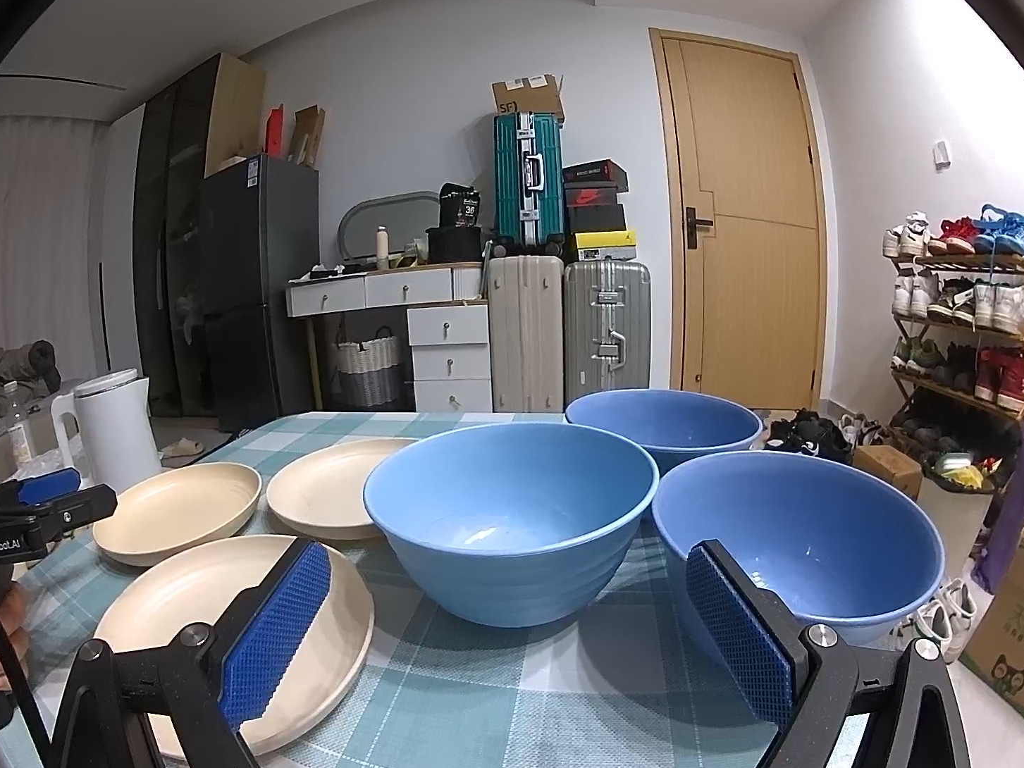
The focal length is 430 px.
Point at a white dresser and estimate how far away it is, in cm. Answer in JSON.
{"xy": [446, 337], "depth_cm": 202.2}
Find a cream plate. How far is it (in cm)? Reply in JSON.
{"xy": [317, 493], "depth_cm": 44.5}
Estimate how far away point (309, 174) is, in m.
2.307
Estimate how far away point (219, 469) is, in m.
0.470
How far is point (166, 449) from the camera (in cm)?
189.6
